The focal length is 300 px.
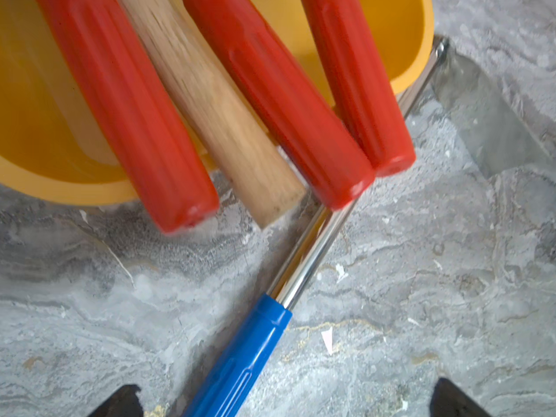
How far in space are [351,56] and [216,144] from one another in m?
0.072

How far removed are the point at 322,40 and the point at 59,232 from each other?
17.4cm

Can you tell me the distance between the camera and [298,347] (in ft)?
0.697

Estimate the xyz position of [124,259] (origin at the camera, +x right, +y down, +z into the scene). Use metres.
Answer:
(-0.094, 0.030, 0.182)

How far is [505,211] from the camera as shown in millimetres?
298

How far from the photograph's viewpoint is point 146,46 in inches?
4.73

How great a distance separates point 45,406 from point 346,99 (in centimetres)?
22.1

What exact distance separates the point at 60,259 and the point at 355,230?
19.9 centimetres

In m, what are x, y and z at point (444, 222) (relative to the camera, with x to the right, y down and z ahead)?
(0.153, 0.012, 0.269)

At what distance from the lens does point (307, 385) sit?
212 millimetres

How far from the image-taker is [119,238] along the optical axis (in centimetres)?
18.3

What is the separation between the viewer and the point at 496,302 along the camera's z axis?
0.930 ft

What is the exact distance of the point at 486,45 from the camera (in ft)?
1.011

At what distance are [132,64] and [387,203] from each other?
208 millimetres

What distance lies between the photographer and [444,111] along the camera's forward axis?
280 millimetres

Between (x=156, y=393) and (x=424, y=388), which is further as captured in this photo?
(x=424, y=388)

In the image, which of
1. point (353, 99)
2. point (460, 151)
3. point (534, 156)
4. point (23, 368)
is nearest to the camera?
point (353, 99)

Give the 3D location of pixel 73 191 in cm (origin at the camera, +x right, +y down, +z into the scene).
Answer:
(-7.9, -0.6, 11.6)

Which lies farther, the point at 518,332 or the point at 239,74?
the point at 518,332

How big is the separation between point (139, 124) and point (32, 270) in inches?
4.98

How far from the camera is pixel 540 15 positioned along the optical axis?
343 mm

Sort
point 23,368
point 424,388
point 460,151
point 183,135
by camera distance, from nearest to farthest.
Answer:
1. point 183,135
2. point 23,368
3. point 424,388
4. point 460,151

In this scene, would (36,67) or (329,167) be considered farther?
(36,67)
